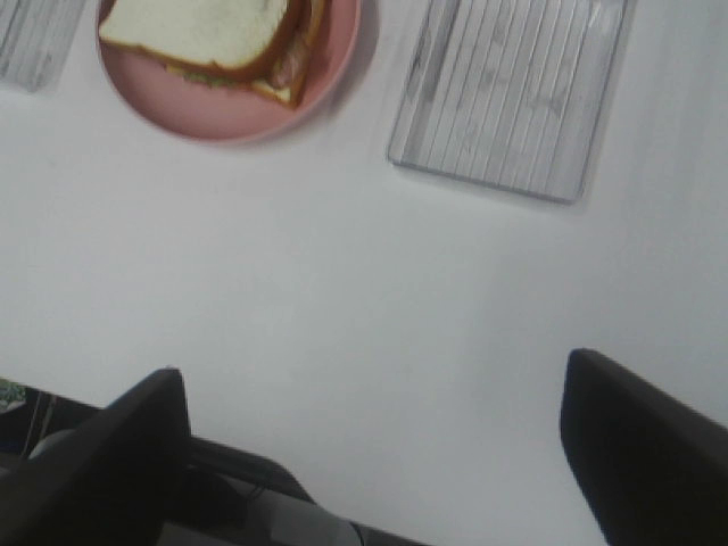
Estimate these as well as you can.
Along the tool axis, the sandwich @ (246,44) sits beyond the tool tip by 13 inches.
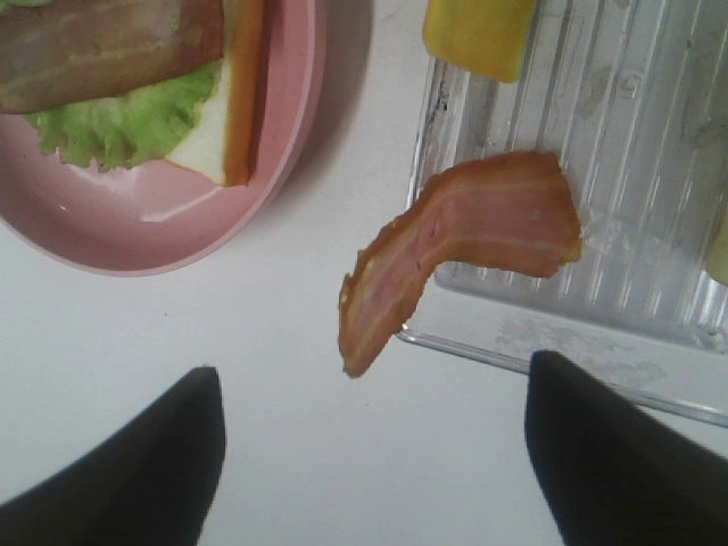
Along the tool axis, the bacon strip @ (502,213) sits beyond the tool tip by 4 inches.
